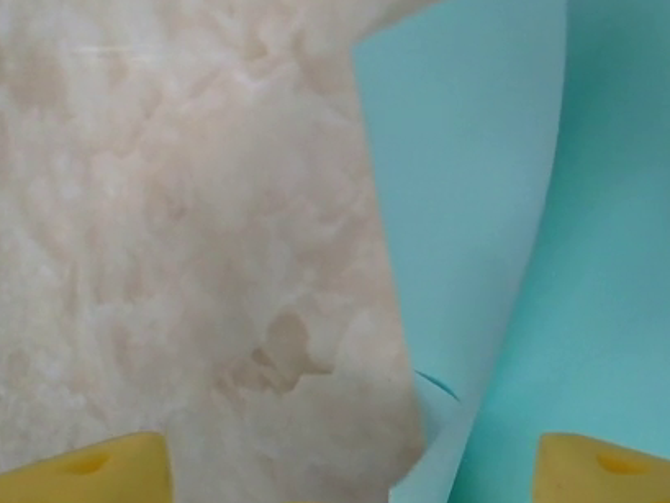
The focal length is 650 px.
depth from camera for the paper at pixel 628,343
Measure in cm. Leave out the unit.
15

Which way should the end effector shift to line up with the paper at pixel 628,343, left or right?
right

